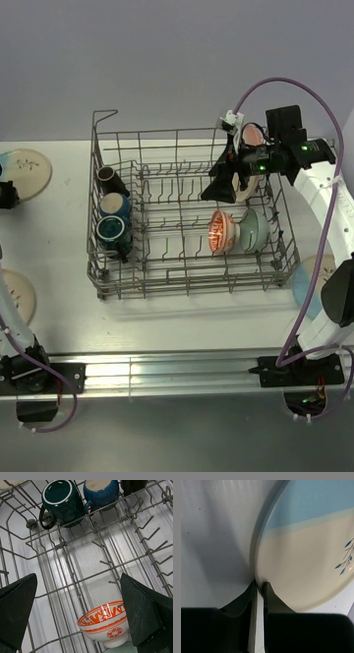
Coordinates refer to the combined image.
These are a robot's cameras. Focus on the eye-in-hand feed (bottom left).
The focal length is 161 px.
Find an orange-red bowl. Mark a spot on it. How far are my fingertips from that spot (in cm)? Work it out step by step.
Where the fingertips would meet: at (77, 577), depth: about 14.9 cm
Orange-red bowl: at (107, 624), depth: about 26.2 cm
Forward = object depth - fingertip depth = 26.2 - 14.9 = 11.3 cm
Right of the fingertips: about 4.4 cm
Down from the fingertips: about 9.1 cm
Straight-line distance = sqrt(forward^2 + right^2 + down^2) = sqrt(11.3^2 + 4.4^2 + 9.1^2) = 15.2 cm
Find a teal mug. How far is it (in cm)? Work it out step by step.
Pixel: (62, 501)
Edge pixels: (50, 481), (64, 523)
Apparent size = sqrt((64 - 50)^2 + (523 - 481)^2) = 44 px
Physical size: about 9.8 cm
Depth = focal length * physical size / apparent size = 161 * 9.8 / 44 = 35.9 cm
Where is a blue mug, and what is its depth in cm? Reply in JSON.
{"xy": [101, 485], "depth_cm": 35.6}
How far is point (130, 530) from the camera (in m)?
0.426
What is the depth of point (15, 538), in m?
0.507
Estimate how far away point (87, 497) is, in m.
0.374
